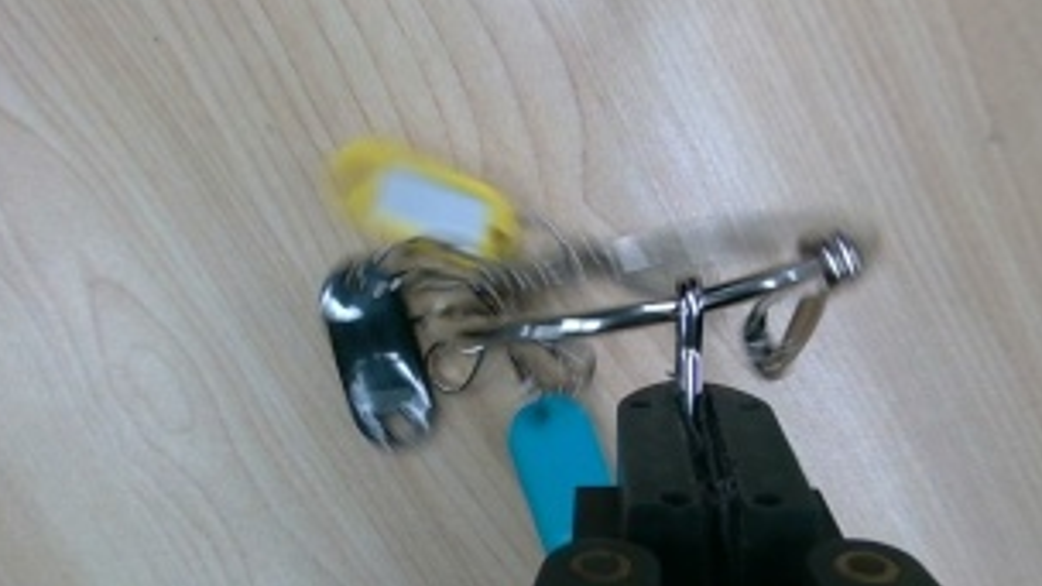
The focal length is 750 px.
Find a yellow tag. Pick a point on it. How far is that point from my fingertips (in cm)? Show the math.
Where the fingertips would meet: at (681, 440), depth ≈ 11.2 cm
Yellow tag: at (409, 200), depth ≈ 18.4 cm
Forward = object depth - fingertip depth = 18.4 - 11.2 = 7.2 cm
Right of the fingertips ≈ -6.2 cm
Down from the fingertips ≈ -5.5 cm
Straight-line distance = sqrt(forward^2 + right^2 + down^2) = sqrt(7.2^2 + (-6.2)^2 + (-5.5)^2) = 11.0 cm
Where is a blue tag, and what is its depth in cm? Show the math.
Location: (560, 464)
Opposite edges: (524, 482), (601, 454)
Apparent span = sqrt((601 - 524)^2 + (482 - 454)^2) = 82 px
Actual span ≈ 2.0 cm
Depth = focal length * actual span / apparent span = 750 * 2.0 / 82 = 18.3 cm
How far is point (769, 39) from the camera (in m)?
0.183
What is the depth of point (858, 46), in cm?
18.3
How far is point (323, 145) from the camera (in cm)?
18.4
